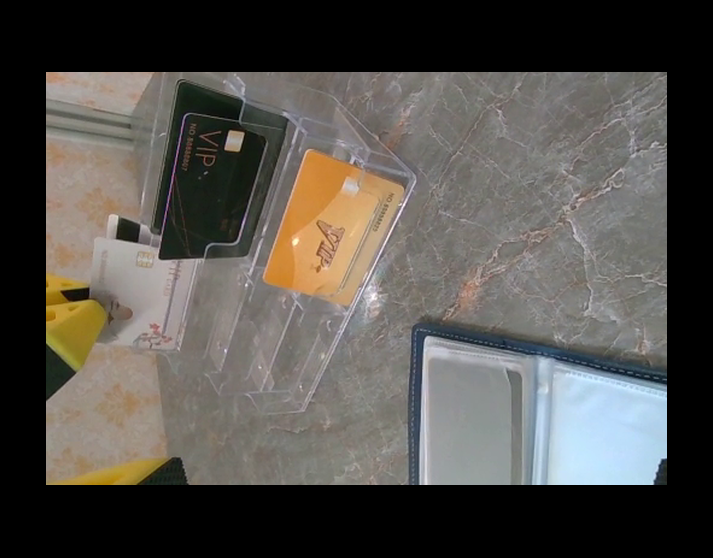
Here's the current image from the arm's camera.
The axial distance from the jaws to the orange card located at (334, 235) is 0.18 meters.
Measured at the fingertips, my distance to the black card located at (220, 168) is 0.21 meters.
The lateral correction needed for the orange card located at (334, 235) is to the left.
